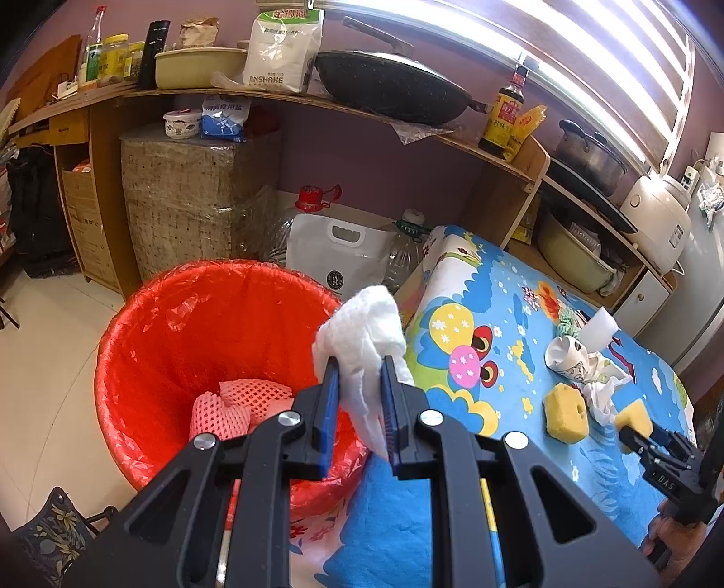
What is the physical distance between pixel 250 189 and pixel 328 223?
0.705 feet

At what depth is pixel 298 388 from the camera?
391mm

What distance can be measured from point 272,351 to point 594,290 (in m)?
0.826

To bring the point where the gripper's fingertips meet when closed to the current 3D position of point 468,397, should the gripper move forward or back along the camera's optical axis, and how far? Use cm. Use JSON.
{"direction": "forward", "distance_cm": 11.0}

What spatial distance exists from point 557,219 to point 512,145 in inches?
11.07

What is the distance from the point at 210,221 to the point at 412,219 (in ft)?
1.676

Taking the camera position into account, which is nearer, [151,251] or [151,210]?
[151,210]

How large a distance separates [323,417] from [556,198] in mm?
893

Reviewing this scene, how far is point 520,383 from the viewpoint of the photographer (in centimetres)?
27.2

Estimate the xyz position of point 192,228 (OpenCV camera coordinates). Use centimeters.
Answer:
(-41.6, -17.0, 58.7)

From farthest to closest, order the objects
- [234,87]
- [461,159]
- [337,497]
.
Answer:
[461,159], [234,87], [337,497]

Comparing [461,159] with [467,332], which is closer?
[467,332]

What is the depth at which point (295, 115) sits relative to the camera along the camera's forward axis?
0.669 meters

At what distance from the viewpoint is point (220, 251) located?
0.632 meters

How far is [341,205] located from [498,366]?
69.3 centimetres

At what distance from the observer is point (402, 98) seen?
0.388 metres

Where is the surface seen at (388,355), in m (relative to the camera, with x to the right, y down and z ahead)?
(0.012, 0.025, 0.117)

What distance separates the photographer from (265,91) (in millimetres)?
419

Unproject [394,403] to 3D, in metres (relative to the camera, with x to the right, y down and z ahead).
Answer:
(0.011, 0.034, 0.085)

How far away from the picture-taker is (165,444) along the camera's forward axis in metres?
0.226

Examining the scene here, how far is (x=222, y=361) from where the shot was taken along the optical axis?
1.141 feet

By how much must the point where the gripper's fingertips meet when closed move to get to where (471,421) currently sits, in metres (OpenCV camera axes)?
(0.101, 0.079, 0.092)

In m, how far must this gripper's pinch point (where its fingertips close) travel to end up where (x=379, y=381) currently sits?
0.019

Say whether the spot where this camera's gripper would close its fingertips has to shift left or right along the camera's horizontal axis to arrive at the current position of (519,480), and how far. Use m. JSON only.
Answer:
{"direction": "right", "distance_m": 0.038}

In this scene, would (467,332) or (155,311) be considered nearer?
(155,311)

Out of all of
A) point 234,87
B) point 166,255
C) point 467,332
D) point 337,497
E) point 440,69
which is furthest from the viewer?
point 166,255

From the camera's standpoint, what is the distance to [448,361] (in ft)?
0.878
